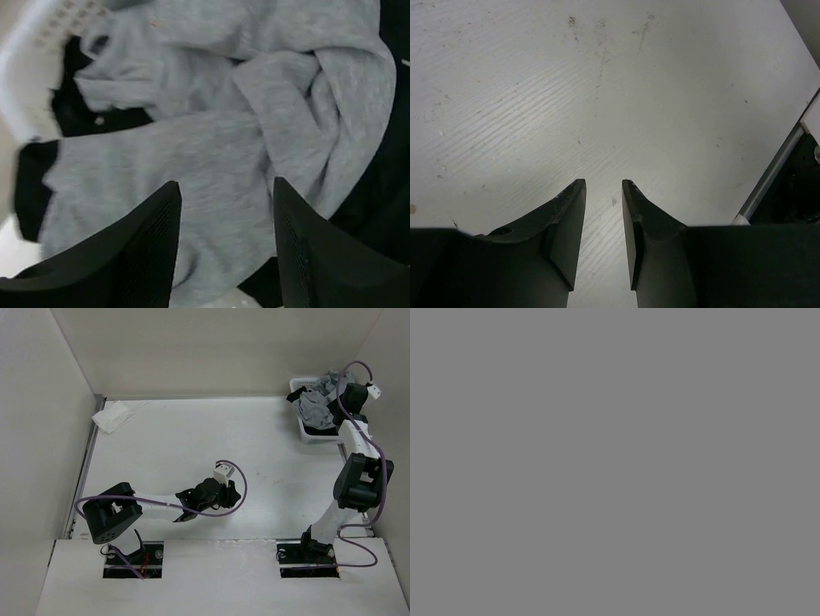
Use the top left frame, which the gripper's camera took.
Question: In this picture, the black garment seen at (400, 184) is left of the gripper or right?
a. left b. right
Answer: b. right

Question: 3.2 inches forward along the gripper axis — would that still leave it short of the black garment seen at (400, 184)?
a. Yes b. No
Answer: b. No

